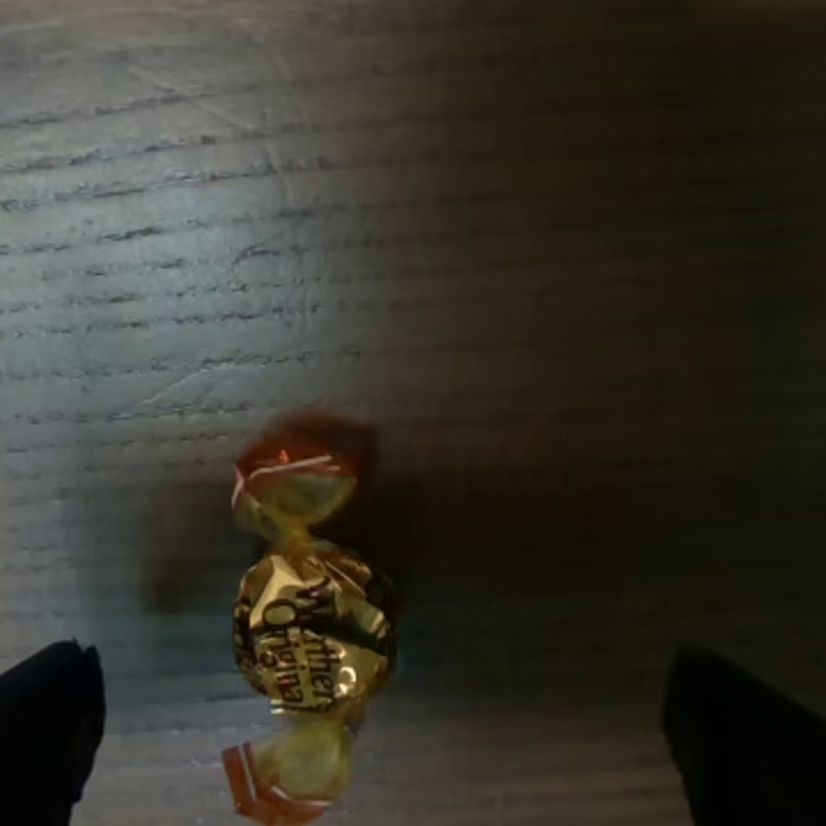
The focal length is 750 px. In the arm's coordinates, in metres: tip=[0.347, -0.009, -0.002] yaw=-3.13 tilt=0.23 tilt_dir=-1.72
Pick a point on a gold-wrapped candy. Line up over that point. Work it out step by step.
Gold-wrapped candy: at (310, 632)
Where the gripper would land: (395, 650)
Error right in the picture ≈ -0.010 m
Error up in the picture ≈ 0.004 m
Picture right, in the arm's axes = (cos(yaw), sin(yaw)) = (cos(-3.13), sin(-3.13)) = (-1.000, -0.012)
Picture up, in the arm's axes = (-sin(yaw), cos(yaw)) = (0.012, -1.000)
Move = error right × picture right + error up × picture up = -0.010 × (-1.000, -0.012) + 0.004 × (0.012, -1.000) = (0.010, -0.004) m
New position = tip + move = (0.347, -0.009) + (0.010, -0.004) = (0.357, -0.013) m
Length of the move = √(0.010² + (-0.004)²) = 0.011 m
Already lined up (within 0.02 m)? 0.011 < 0.02, so yes
